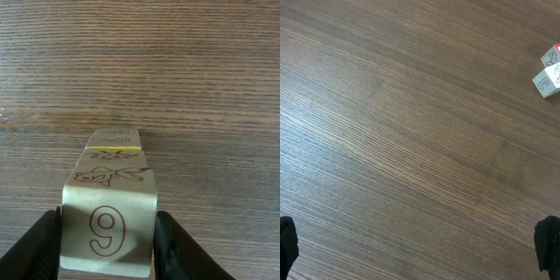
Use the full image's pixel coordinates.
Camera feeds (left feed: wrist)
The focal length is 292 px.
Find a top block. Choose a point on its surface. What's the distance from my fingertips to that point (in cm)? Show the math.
Where the fingertips would meet: pixel (107, 224), depth ≈ 9.5 cm
Top block: pixel (109, 225), depth ≈ 9.2 cm
Forward = object depth - fingertip depth = 9.2 - 9.5 = -0.3 cm
Right of the fingertips ≈ 0.1 cm
Down from the fingertips ≈ -0.1 cm
Distance = √(forward² + right² + down²) = √((-0.3)² + 0.1² + (-0.1)²) = 0.3 cm
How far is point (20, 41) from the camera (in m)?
0.21
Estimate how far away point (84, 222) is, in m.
0.09
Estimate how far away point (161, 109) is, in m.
0.21
